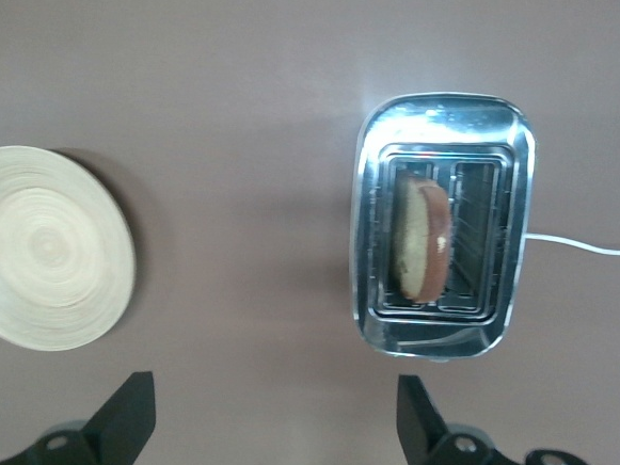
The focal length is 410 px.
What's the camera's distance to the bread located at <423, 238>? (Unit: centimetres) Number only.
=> 34.0
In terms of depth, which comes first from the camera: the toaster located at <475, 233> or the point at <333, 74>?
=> toaster located at <475, 233>
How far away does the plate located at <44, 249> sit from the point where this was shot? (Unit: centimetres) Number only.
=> 61.6
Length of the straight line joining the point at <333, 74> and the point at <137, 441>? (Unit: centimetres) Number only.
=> 48.7
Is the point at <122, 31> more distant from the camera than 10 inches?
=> Yep
